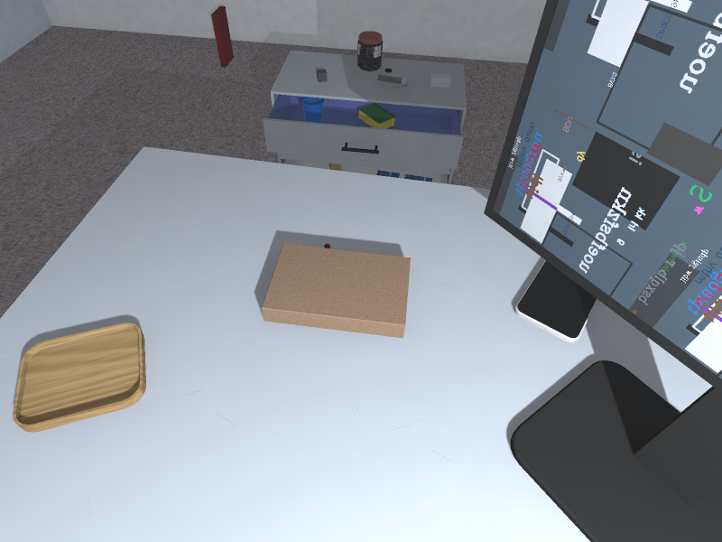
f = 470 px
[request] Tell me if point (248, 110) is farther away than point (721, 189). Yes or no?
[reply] yes
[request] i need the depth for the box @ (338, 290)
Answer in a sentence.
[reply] The box @ (338, 290) has a depth from the camera of 54.4 cm.
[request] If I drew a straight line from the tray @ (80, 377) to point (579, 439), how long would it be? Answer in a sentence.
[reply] Point (579, 439) lies at a distance from the tray @ (80, 377) of about 50.1 cm.
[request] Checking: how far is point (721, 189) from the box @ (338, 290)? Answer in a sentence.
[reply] A string stretched from point (721, 189) to the box @ (338, 290) would measure 36.4 cm.
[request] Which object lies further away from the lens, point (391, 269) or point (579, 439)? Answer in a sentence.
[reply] Between point (391, 269) and point (579, 439), the more distant from the lens is point (391, 269).
